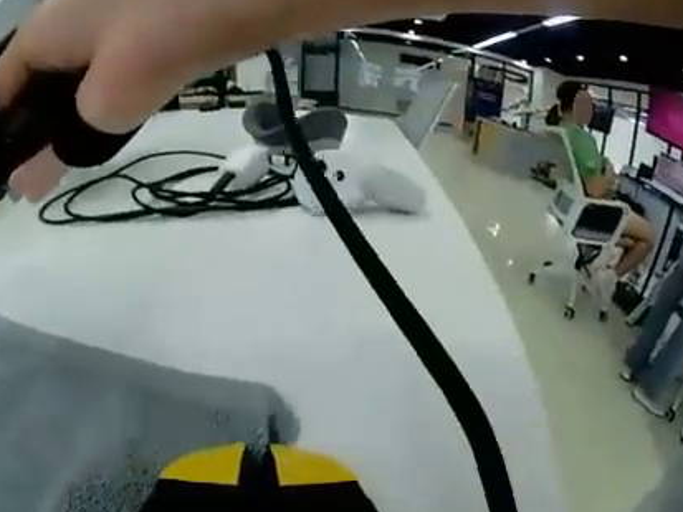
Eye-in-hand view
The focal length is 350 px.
[request] Distance of the spot at pixel <70, 60> from the lens?
[reply] 0.078 m
[request] Looking at this photo, what's the depth of the spot at pixel <81, 80>?
[reply] 0.090 m
[request] So how far away from us is the spot at pixel <40, 502> in this picture?
[reply] 0.066 m
[request] Looking from the camera, how much further away is the spot at pixel <475, 203> than the spot at pixel <290, 329>?
[reply] 3.017 m
[request] Compute the norm of the vector from the spot at pixel <290, 329> to the spot at pixel <70, 60>.
[reply] 0.163 m
[request] How far is the spot at pixel <28, 235> from where the picture was taken?
[reply] 0.241 m
